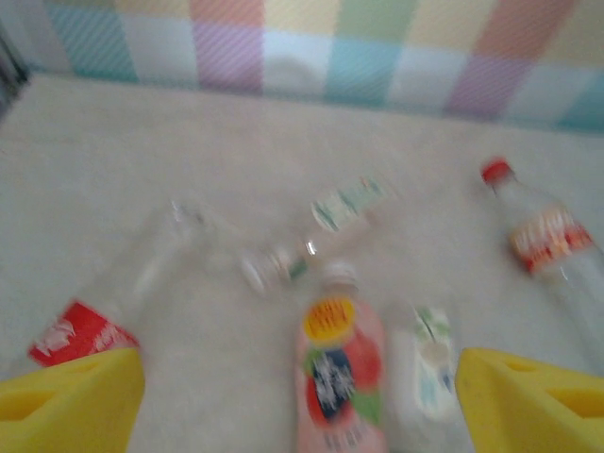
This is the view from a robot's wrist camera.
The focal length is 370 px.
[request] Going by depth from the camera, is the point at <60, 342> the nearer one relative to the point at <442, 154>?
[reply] yes
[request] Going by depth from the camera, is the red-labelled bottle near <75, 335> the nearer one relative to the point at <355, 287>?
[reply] yes
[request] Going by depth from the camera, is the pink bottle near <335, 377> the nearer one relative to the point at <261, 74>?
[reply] yes
